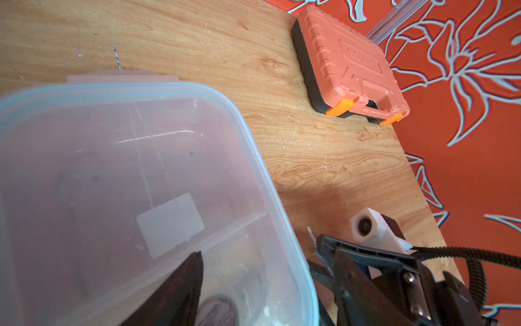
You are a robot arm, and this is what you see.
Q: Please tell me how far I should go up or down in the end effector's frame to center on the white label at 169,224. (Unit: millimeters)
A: down 30mm
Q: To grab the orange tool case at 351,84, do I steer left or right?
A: right
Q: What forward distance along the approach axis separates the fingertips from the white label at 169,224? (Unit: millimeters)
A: 52mm
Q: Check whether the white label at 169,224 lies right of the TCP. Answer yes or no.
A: no
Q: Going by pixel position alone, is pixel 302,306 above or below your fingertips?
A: below
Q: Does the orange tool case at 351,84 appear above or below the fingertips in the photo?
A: above
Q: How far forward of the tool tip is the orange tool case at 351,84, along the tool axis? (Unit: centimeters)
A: 25.9cm
